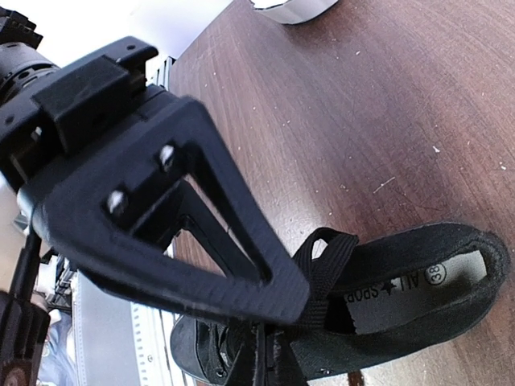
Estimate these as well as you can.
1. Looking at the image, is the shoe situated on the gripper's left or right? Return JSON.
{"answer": "right"}
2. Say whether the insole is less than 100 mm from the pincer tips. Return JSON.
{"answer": true}
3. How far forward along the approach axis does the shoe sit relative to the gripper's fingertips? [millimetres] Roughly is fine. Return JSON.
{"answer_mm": 35}
